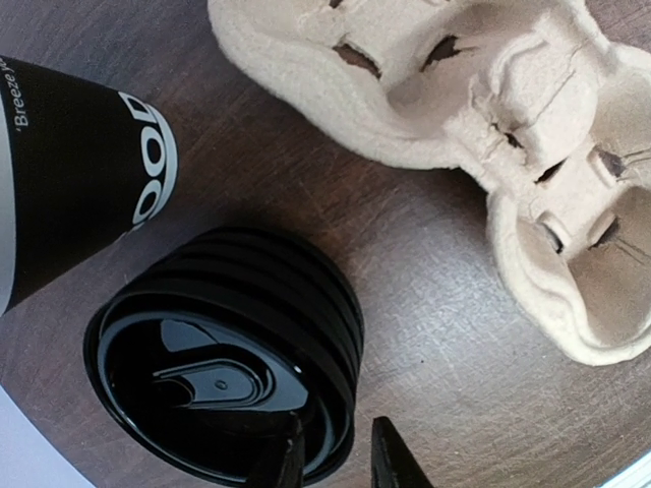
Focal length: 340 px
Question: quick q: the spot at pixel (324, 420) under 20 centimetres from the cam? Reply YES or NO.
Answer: YES

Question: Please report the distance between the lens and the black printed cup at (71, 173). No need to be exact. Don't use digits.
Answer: seven centimetres

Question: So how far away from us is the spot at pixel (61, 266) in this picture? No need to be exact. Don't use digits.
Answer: eight centimetres

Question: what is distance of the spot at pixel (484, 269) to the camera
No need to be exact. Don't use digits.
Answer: fourteen centimetres

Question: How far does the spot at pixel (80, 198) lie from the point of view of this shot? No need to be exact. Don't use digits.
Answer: eight centimetres

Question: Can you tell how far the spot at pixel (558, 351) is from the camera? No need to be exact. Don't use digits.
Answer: fifteen centimetres

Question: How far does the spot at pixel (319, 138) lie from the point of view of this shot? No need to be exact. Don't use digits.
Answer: thirteen centimetres

